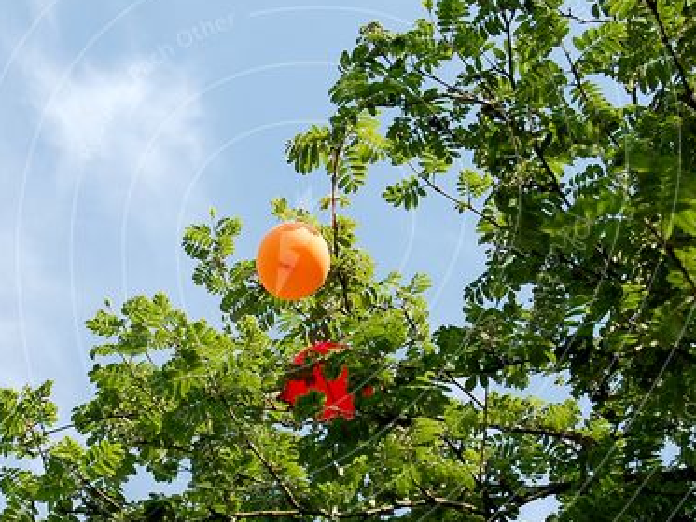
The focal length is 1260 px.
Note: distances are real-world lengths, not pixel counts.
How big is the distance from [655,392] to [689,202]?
7.51ft

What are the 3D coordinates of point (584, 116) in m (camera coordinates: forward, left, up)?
(8.54, -1.59, 0.97)

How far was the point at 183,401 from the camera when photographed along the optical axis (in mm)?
8944

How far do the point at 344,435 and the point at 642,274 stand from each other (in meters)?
2.45

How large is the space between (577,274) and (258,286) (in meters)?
4.31

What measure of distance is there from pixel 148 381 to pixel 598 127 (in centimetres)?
402

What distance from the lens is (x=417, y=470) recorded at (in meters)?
8.30

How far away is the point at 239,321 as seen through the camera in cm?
1176

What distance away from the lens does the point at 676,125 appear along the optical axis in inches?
297

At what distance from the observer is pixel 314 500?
340 inches

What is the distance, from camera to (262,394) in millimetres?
9233

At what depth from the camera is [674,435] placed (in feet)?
27.7

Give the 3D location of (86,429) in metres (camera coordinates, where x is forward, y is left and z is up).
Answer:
(10.65, 2.24, -1.45)

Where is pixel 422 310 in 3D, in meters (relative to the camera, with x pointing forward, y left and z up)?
(10.75, -0.63, -0.42)

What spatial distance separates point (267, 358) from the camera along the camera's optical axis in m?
10.7

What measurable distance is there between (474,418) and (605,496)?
110cm

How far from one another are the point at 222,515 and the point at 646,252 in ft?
11.6

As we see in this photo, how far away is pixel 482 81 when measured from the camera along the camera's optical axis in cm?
832
